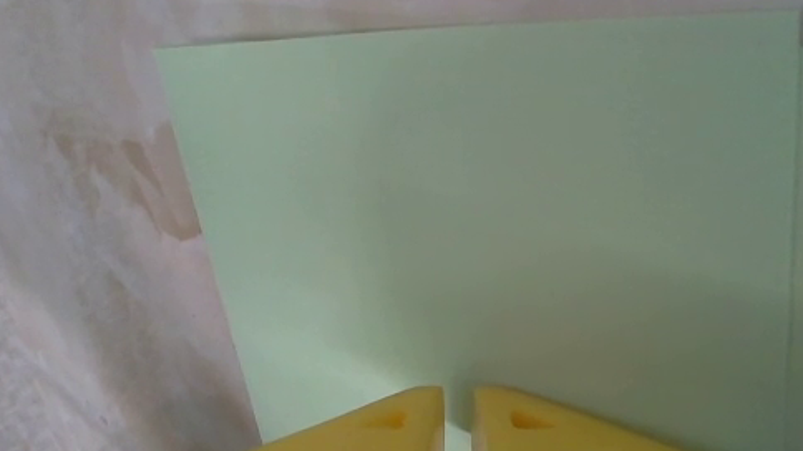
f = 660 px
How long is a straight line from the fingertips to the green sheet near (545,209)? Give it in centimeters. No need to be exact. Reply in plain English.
The straight-line distance between the gripper tips and the green sheet near (545,209) is 4 cm.
